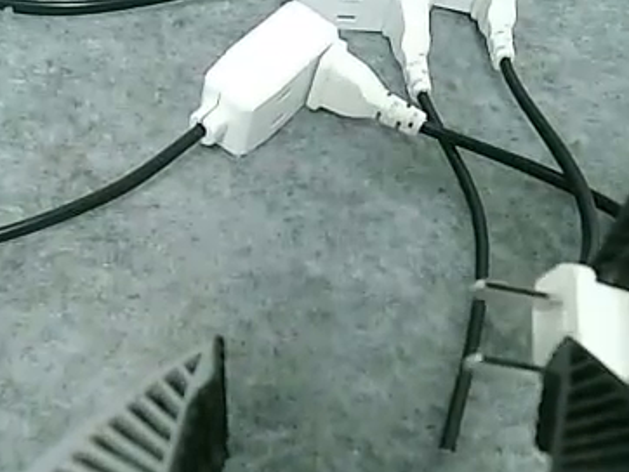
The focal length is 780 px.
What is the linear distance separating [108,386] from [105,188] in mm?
60

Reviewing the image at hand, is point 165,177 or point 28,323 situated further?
point 165,177

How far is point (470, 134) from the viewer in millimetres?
276

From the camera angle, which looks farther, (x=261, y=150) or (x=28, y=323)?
(x=261, y=150)

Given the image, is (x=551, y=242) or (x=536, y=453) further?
(x=551, y=242)

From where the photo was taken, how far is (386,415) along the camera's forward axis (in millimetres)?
209

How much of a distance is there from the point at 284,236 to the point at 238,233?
1.4 cm

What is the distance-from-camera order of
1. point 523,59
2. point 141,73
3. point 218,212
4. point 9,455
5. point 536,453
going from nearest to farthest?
1. point 9,455
2. point 536,453
3. point 218,212
4. point 141,73
5. point 523,59

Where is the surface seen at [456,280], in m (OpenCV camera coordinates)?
(0.043, 0.013, 0.238)

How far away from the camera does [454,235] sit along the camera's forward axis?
247 millimetres

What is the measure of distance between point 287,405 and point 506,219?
0.324ft

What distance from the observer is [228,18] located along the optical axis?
11.43 inches

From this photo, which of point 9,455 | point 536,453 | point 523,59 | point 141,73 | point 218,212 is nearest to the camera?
point 9,455

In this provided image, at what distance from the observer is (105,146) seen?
0.806 feet

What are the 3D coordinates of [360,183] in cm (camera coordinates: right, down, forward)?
(1.5, -1.7, 25.2)

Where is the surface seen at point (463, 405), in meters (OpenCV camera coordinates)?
(0.040, 0.045, 0.211)

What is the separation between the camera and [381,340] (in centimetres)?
22.1

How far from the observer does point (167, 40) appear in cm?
27.9

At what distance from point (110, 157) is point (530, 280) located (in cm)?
13.6

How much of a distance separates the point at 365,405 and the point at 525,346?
0.053 m

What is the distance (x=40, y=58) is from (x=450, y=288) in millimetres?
156

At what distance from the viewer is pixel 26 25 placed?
27.2cm

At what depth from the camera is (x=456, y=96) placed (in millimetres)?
286
